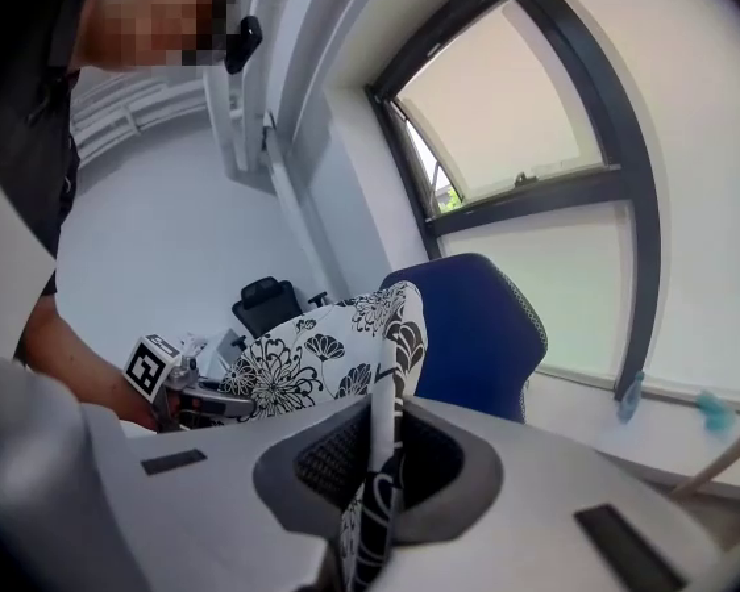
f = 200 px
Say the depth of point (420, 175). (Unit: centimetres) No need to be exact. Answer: The range from the camera to point (420, 175) is 91 centimetres.
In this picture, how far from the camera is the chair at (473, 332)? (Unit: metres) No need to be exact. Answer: The chair at (473, 332) lies at roughly 0.39 metres from the camera.
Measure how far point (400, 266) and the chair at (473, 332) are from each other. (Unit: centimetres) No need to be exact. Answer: The 3D distance between point (400, 266) and the chair at (473, 332) comes to 61 centimetres.
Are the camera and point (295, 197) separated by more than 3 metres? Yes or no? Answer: no
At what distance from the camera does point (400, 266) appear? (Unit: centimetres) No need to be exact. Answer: In this image, the depth of point (400, 266) is roughly 95 centimetres.
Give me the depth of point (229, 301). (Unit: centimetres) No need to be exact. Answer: In this image, the depth of point (229, 301) is roughly 146 centimetres.
